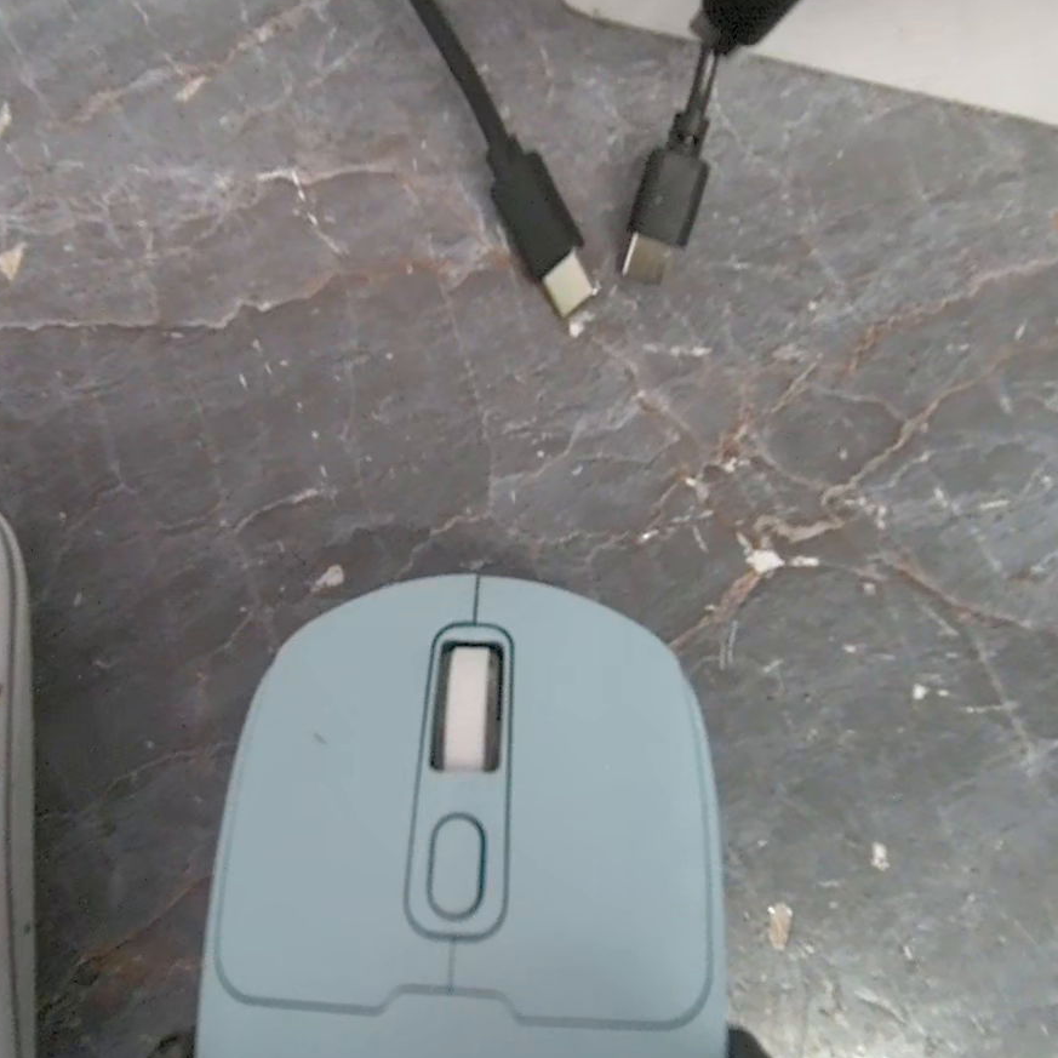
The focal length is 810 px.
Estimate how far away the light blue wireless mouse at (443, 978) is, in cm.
8.6
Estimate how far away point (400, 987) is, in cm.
8.5
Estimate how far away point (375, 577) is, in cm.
13.2
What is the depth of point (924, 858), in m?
0.127
